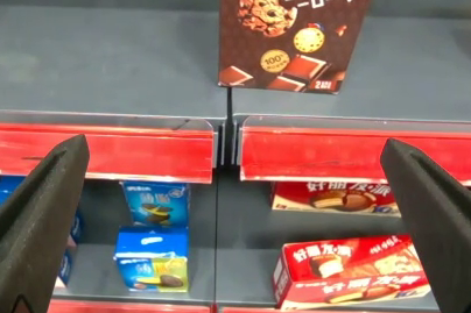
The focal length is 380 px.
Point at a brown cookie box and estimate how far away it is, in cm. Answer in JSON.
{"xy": [299, 15], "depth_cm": 25.2}
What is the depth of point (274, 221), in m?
0.655
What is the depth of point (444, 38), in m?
0.328
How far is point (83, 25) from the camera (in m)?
0.344
